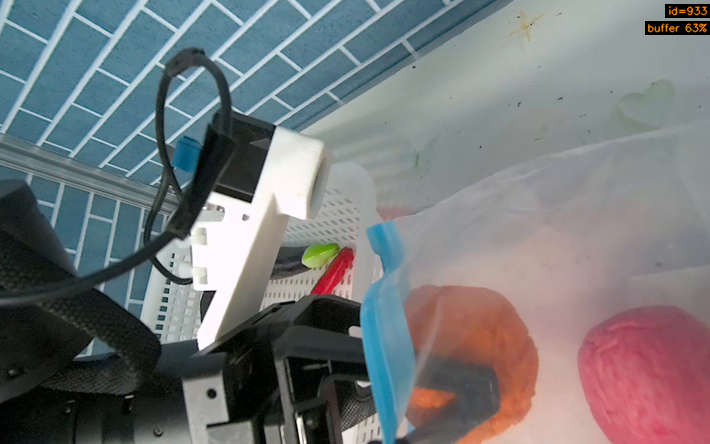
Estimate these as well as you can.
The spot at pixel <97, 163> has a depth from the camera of 683 mm.
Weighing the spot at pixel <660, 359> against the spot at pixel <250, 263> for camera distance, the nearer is the spot at pixel <250, 263>.
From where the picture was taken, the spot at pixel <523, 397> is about 134 mm away.
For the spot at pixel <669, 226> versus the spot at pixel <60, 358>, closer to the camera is the spot at pixel <60, 358>.
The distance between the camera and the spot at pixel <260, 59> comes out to 477 mm.
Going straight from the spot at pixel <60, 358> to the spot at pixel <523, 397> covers 169 mm.
